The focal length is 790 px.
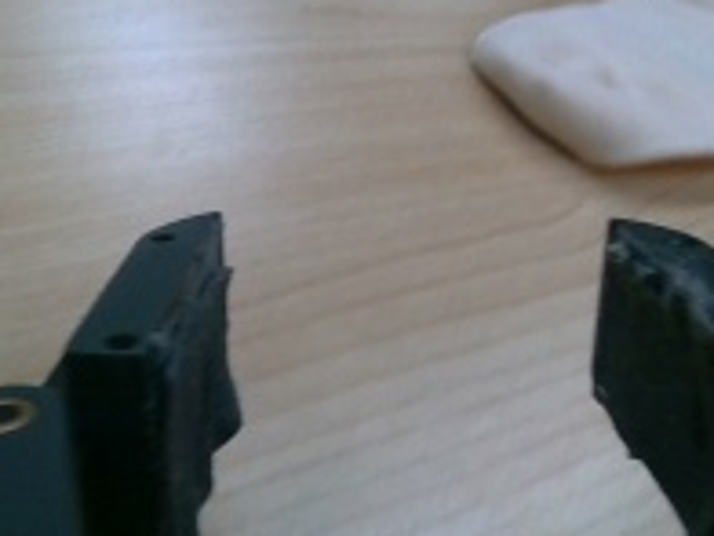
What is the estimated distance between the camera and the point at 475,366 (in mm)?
154

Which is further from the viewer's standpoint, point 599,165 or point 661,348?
point 599,165

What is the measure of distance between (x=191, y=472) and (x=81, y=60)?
0.148 metres

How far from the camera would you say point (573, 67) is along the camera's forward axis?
0.703ft

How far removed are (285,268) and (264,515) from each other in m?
0.054

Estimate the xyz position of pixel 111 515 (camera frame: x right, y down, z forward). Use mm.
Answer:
(-23, 23, 74)

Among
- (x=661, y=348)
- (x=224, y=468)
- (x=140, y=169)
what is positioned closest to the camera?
(x=661, y=348)

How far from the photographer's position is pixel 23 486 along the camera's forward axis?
0.197 feet

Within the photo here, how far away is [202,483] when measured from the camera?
86 mm

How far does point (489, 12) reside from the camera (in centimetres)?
24.9

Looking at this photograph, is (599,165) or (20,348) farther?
(599,165)

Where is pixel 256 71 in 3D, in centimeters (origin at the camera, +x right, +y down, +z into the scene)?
(-2.7, -5.2, 20.8)

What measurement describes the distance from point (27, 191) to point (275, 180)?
0.053 m

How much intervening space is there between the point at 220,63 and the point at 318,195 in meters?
0.054

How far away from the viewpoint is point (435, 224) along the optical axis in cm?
17.9

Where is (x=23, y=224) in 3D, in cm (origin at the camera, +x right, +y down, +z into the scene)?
(-6.8, -0.9, 15.9)

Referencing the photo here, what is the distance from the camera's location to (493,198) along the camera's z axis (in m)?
0.189

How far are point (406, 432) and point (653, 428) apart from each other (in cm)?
5.8

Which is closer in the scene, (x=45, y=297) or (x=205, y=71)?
(x=45, y=297)

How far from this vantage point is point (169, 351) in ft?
0.242

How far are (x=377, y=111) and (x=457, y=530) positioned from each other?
0.113 metres

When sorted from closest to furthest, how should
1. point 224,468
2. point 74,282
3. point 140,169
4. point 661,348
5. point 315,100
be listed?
point 661,348 < point 224,468 < point 74,282 < point 140,169 < point 315,100

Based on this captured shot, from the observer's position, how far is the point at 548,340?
6.36 inches
